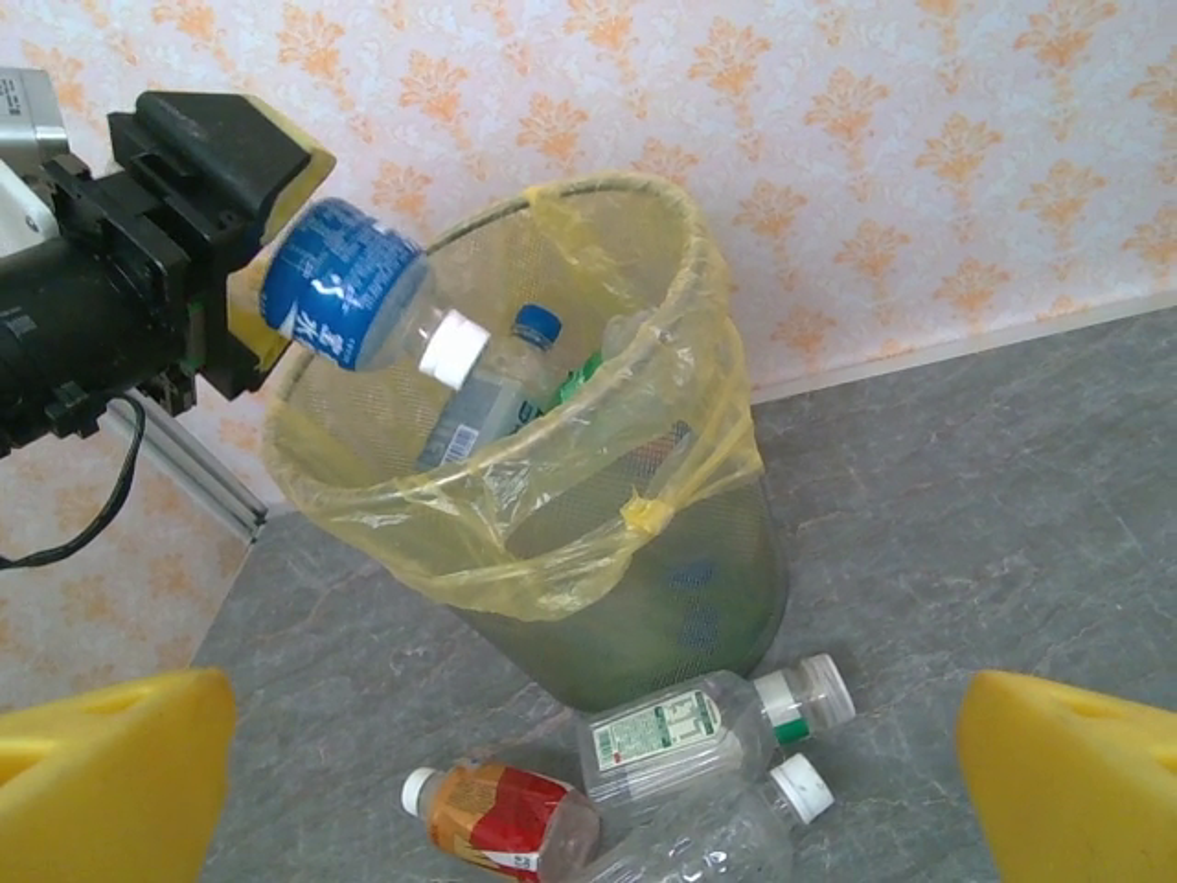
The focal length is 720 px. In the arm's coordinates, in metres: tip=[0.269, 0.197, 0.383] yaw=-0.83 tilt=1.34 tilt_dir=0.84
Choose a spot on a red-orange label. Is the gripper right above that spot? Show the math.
Red-orange label: at (501, 821)
Going straight down, the gripper lands: below the image
Offset right in the image ~ -0.200 m
Offset up in the image ~ 0.125 m
Image right, in the arm's axes = (cos(yaw), sin(yaw)) = (cos(-0.83), sin(-0.83)) = (0.675, -0.738)
Image up, in the arm's axes = (-sin(yaw), cos(yaw)) = (0.738, 0.675)
Move = offset right * image right + offset up * image up = -0.200 * (0.675, -0.738) + 0.125 * (0.738, 0.675) = (-0.043, 0.232) m
New position = tip + move = (0.269, 0.197) + (-0.043, 0.232) = (0.226, 0.429) m
Distance to move = sqrt((-0.043)**2 + 0.232**2) = 0.236 m
Lined up (within 0.02 m)? 0.236 >= 0.02, so no
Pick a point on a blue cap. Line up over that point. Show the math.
Blue cap: at (537, 324)
Going straight down, the gripper lands: below the image
Offset right in the image ~ -0.111 m
Offset up in the image ~ 0.386 m
Image right, in the arm's axes = (cos(yaw), sin(yaw)) = (cos(-0.83), sin(-0.83)) = (0.675, -0.738)
Image up, in the arm's axes = (-sin(yaw), cos(yaw)) = (0.738, 0.675)
Move = offset right * image right + offset up * image up = -0.111 * (0.675, -0.738) + 0.386 * (0.738, 0.675) = (0.210, 0.342) m
New position = tip + move = (0.269, 0.197) + (0.210, 0.342) = (0.479, 0.539) m
Distance to move = sqrt(0.210**2 + 0.342**2) = 0.401 m
Lined up before the move (within 0.02 m)? 0.401 >= 0.02, so no
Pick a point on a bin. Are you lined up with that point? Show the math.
Bin: at (554, 194)
Going straight down, the gripper lands: below the image
Offset right in the image ~ -0.062 m
Offset up in the image ~ 0.404 m
Image right, in the arm's axes = (cos(yaw), sin(yaw)) = (cos(-0.83), sin(-0.83)) = (0.675, -0.738)
Image up, in the arm's axes = (-sin(yaw), cos(yaw)) = (0.738, 0.675)
Move = offset right * image right + offset up * image up = -0.062 * (0.675, -0.738) + 0.404 * (0.738, 0.675) = (0.256, 0.318) m
New position = tip + move = (0.269, 0.197) + (0.256, 0.318) = (0.525, 0.515) m
Distance to move = sqrt(0.256**2 + 0.318**2) = 0.408 m
Lined up (within 0.02 m)? 0.408 >= 0.02, so no
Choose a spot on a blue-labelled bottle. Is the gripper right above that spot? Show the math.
Blue-labelled bottle: at (344, 295)
Going straight down, the gripper lands: below the image
Offset right in the image ~ -0.112 m
Offset up in the image ~ 0.204 m
Image right, in the arm's axes = (cos(yaw), sin(yaw)) = (cos(-0.83), sin(-0.83)) = (0.675, -0.738)
Image up, in the arm's axes = (-sin(yaw), cos(yaw)) = (0.738, 0.675)
Move = offset right * image right + offset up * image up = -0.112 * (0.675, -0.738) + 0.204 * (0.738, 0.675) = (0.075, 0.220) m
New position = tip + move = (0.269, 0.197) + (0.075, 0.220) = (0.344, 0.417) m
Distance to move = sqrt(0.075**2 + 0.220**2) = 0.232 m
Lined up (within 0.02 m)? 0.232 >= 0.02, so no
